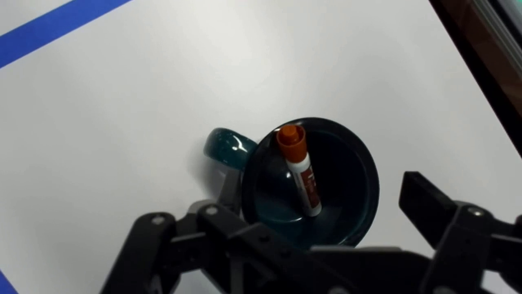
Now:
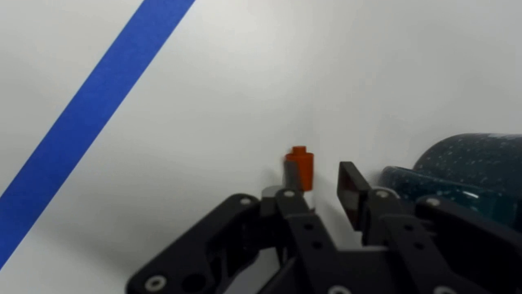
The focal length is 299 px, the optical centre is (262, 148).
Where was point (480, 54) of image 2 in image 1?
[319, 99]
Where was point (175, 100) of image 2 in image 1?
[100, 47]
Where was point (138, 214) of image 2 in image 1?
[40, 110]
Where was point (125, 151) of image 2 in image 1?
[52, 66]
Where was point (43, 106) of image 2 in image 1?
[11, 17]
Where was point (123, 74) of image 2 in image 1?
[73, 19]
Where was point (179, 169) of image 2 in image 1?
[83, 92]
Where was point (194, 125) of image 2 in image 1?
[106, 68]
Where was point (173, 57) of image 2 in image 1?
[111, 21]
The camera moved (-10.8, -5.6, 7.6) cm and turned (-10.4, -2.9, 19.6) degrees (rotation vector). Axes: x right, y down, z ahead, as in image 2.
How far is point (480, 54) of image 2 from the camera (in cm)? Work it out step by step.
Same point in image 1: (319, 99)
Lens distortion: small
Corrected for the turn = (319, 99) rotated by (10.4, 2.9, -19.6) degrees = (307, 21)
Shift in x = 307 - 480 = -173 px
Pixels from centre = 307 - 262 = 45 px
Depth = (focal length * move right - pixels from centre * move ahead) / shift = (299 * (-10.8) - 45 * 7.6) / (-173) = (-3229.2 - 342) / (-173) = -3571.2 / (-173) = 20.6 cm
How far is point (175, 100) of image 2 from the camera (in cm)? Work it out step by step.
Same point in image 1: (100, 47)
Lens distortion: small
Corrected for the turn = (100, 47) rotated by (10.4, 2.9, -19.6) degrees = (75, 49)
Shift in x = 75 - 175 = -100 px
Pixels from centre = 75 - 262 = -187 px
Depth = (focal length * move right - pixels from centre * move ahead) / shift = (299 * (-10.8) - (-187) * 7.6) / (-100) = (-3229.2 - (-1421.2)) / (-100) = -1808 / (-100) = 18.1 cm
